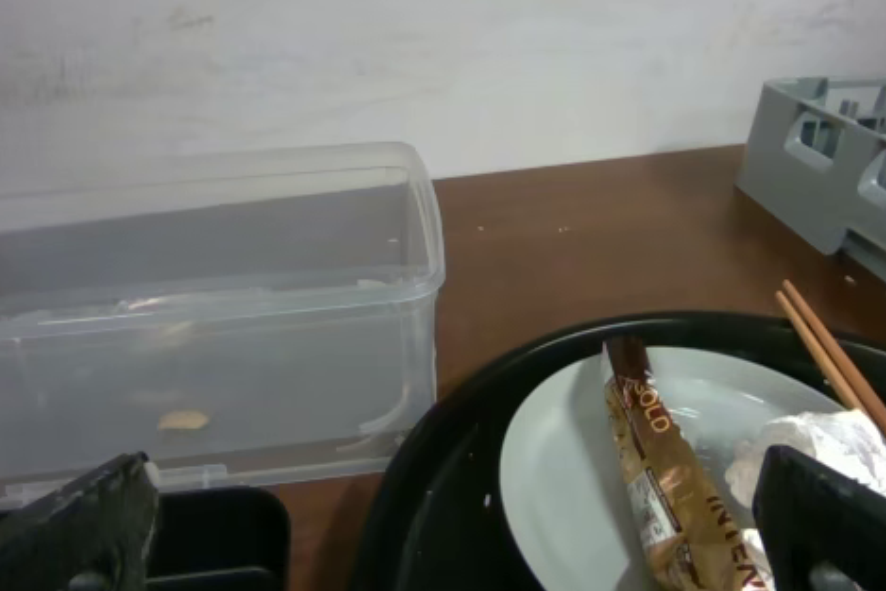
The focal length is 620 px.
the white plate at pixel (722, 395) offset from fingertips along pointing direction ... 20.2 centimeters
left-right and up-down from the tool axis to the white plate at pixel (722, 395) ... Right 14.4 centimeters / down 14.1 centimeters
